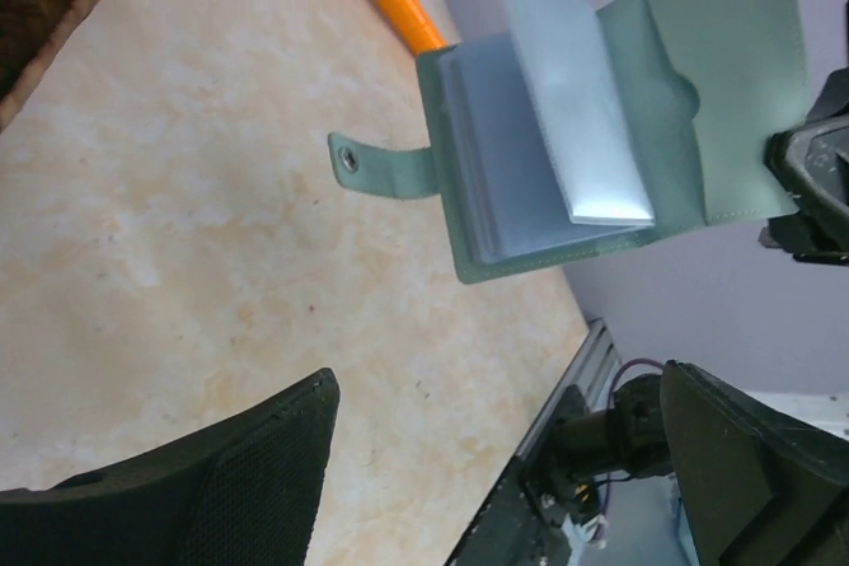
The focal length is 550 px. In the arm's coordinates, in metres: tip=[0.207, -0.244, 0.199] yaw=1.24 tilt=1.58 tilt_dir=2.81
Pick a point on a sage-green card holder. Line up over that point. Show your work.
Sage-green card holder: pixel (706, 56)
Going straight down, the gripper lands at: (139, 511)
Error right in the picture ≈ 0.021 m
Error up in the picture ≈ 0.131 m
Picture right, in the arm's axes = (cos(yaw), sin(yaw)) = (cos(1.24), sin(1.24)) = (0.325, 0.946)
Picture up, in the arm's axes = (-sin(yaw), cos(yaw)) = (-0.946, 0.325)
Move = error right · picture right + error up · picture up = 0.021 · (0.325, 0.946) + 0.131 · (-0.946, 0.325) = (-0.117, 0.062) m
Goal = tip + move = (0.207, -0.244) + (-0.117, 0.062) = (0.090, -0.182) m
Distance to move = √((-0.117)² + 0.062²) = 0.132 m
Already lined up (within 0.02 m)? 0.132 ≥ 0.02, so no
